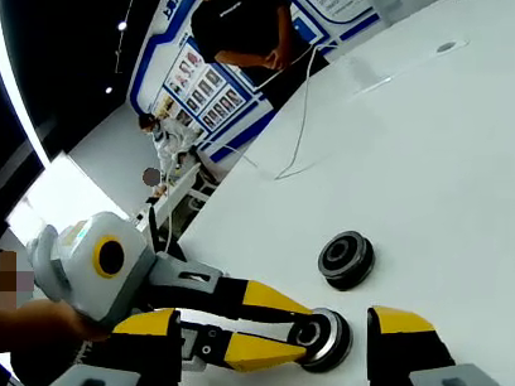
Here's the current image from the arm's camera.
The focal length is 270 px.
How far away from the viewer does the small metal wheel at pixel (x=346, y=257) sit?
I'd say 18.0 cm.
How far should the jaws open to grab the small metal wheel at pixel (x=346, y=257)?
Maybe 4.1 cm.
